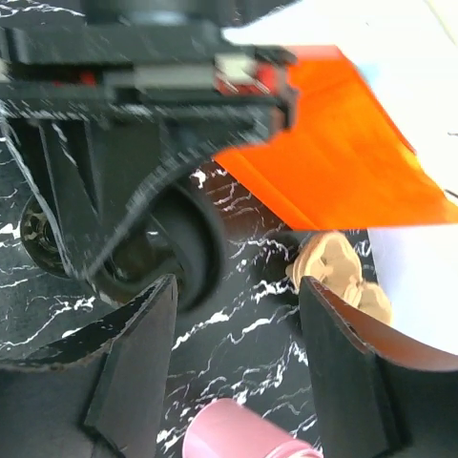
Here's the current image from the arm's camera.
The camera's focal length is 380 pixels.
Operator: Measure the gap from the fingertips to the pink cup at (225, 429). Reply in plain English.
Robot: The pink cup at (225, 429) is located 363 mm from the end effector's fingertips.
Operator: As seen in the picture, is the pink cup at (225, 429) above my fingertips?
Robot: No.
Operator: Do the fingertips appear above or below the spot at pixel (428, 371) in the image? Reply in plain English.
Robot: In the image, the fingertips are above the spot at pixel (428, 371).
